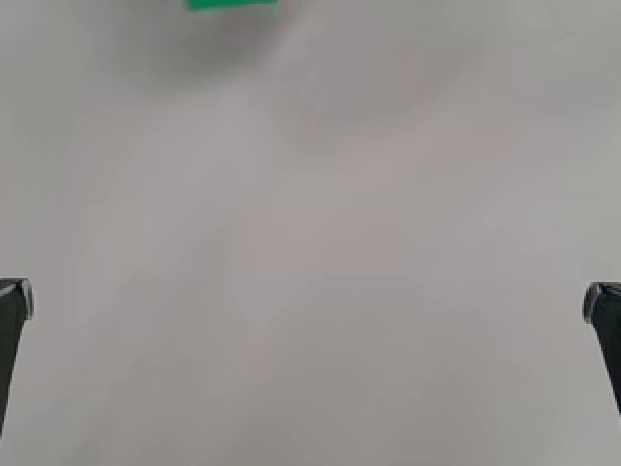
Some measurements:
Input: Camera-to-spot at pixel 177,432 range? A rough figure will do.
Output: approx. 204 millimetres
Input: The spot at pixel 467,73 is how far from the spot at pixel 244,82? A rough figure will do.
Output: approx. 81 millimetres
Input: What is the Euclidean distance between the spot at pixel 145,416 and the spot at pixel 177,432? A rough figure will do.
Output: approx. 11 millimetres
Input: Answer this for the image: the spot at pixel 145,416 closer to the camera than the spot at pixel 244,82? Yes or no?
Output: yes
